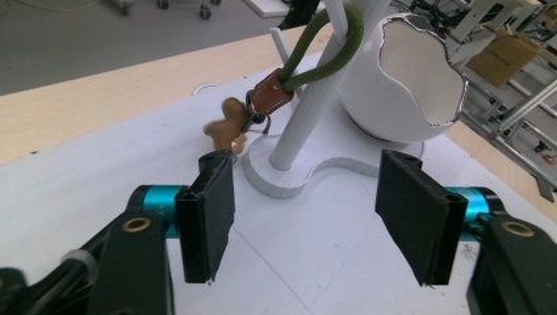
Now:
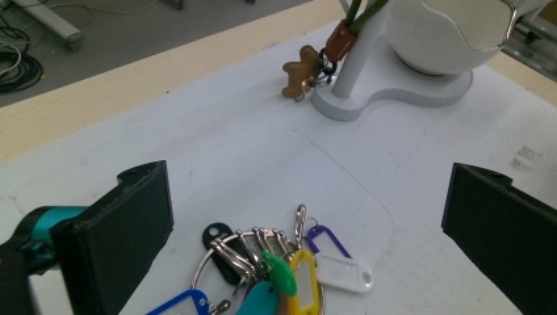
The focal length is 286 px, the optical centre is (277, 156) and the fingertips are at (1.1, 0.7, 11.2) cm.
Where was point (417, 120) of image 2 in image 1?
[366, 194]
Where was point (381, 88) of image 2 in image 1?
[328, 157]
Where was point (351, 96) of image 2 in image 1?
[292, 168]
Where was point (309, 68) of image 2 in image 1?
[238, 125]
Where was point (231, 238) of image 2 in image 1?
out of view
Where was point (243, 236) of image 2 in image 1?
out of view
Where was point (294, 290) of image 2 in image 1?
out of view
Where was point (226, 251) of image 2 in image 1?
out of view
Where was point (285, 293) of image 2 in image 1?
out of view
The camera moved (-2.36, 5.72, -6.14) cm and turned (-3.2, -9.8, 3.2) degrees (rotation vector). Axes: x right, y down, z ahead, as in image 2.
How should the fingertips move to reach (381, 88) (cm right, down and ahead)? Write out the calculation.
In image 1: (328, 157)
Lens distortion: small
Without the rotation = (328, 157) rotated by (3.2, 9.8, -3.2) degrees = (380, 136)
Shift in y = 136 - 88 = 48 px
Pixels from centre = 136 - 156 = -20 px
Depth = (focal length · move down - pixels from centre · move ahead) / shift = (286 · 5.72 - (-20) · (-6.14)) / 48 = (1635.92 - 122.8) / 48 = 1513.12 / 48 = 31.5 cm
Right of the camera = (x - centre x) · depth / focal length = (381 - 277) · 31.5 / 286 = 11.5 cm
Down from the camera = (y - centre y) · depth / focal length = (88 - 156) · 31.5 / 286 = -7.5 cm
From the fingertips = (right, down, depth) - fingertips = (11.5, -7.5, 31.5) - (1.1, 0.7, 11.2) = (10.4, -8.2, 20.3) cm
Between the fingers? no
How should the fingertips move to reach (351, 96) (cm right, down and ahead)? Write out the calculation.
In image 1: (292, 168)
Lens distortion: small
Without the rotation = (292, 168) rotated by (3.2, 9.8, -3.2) degrees = (342, 150)
Shift in y = 150 - 96 = 54 px
Pixels from centre = 150 - 156 = -6 px
Depth = (focal length · move down - pixels from centre · move ahead) / shift = (286 · 5.72 - (-6) · (-6.14)) / 54 = (1635.92 - 36.84) / 54 = 1599.08 / 54 = 29.6 cm
Right of the camera = (x - centre x) · depth / focal length = (351 - 277) · 29.6 / 286 = 7.7 cm
Down from the camera = (y - centre y) · depth / focal length = (96 - 156) · 29.6 / 286 = -6.2 cm
From the fingertips = (right, down, depth) - fingertips = (7.7, -6.2, 29.6) - (1.1, 0.7, 11.2) = (6.6, -6.9, 18.4) cm
Between the fingers? no
